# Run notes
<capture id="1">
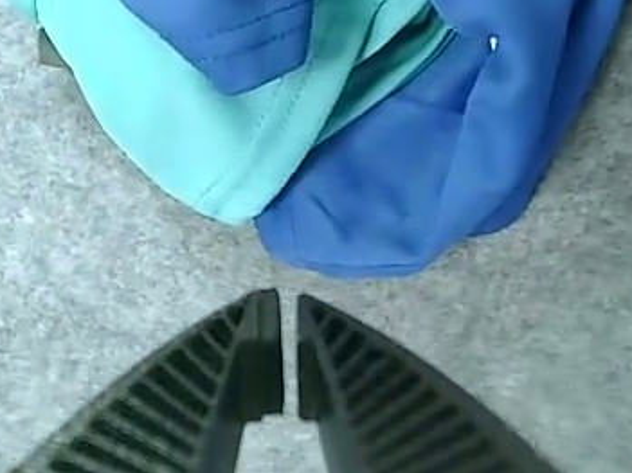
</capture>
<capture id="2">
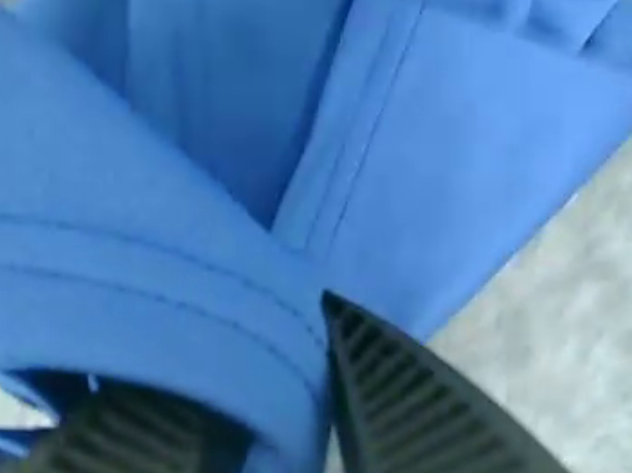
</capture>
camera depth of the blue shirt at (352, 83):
194 millimeters
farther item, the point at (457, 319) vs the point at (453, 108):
the point at (457, 319)
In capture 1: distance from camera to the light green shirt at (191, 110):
231 millimeters
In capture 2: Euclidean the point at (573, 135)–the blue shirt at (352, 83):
55 millimeters
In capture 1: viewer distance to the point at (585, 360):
260 millimeters
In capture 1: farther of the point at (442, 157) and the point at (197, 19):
the point at (442, 157)
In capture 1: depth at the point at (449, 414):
101 millimeters
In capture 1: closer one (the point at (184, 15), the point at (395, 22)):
the point at (184, 15)
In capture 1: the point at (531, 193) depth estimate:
258 millimeters
